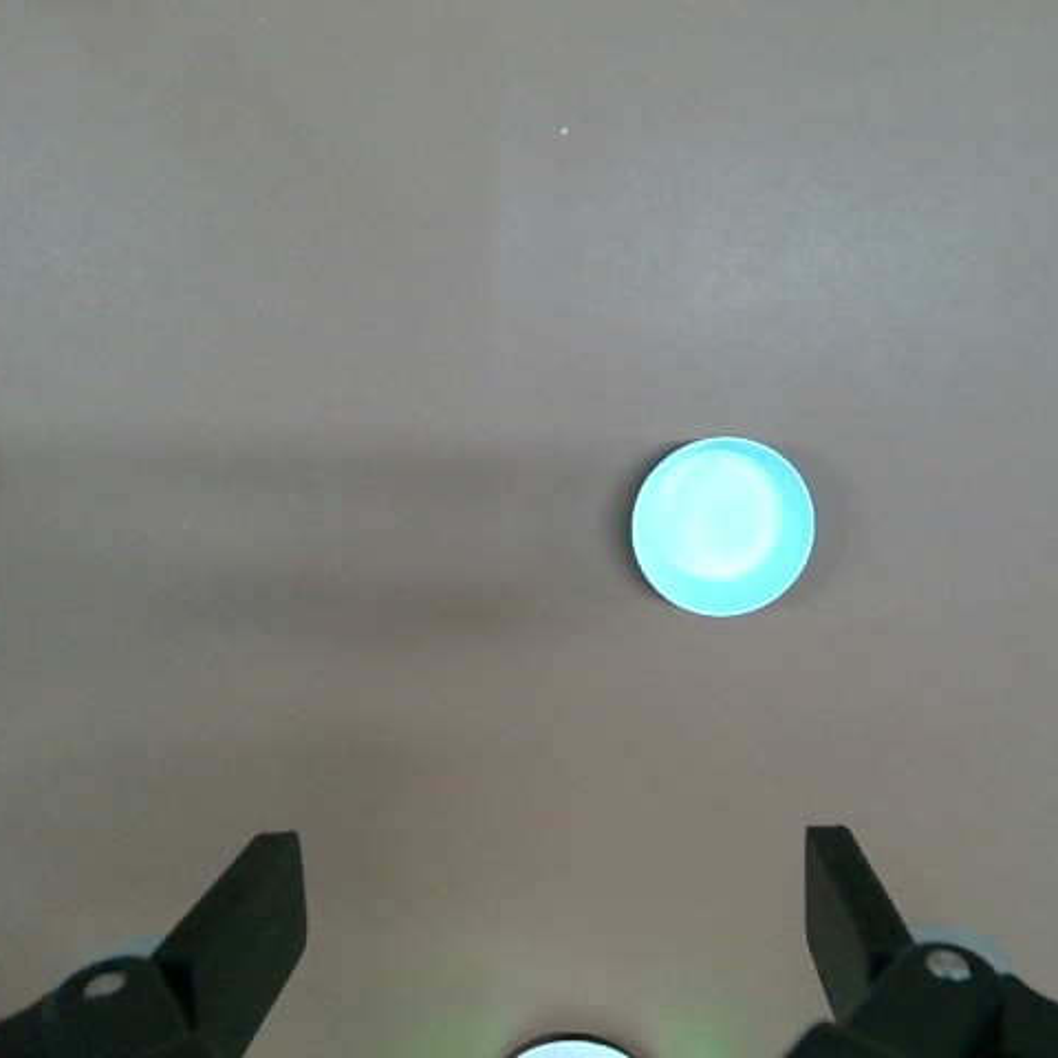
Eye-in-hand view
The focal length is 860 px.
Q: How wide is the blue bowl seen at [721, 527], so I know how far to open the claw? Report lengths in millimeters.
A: 122
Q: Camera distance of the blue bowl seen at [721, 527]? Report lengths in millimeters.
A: 590
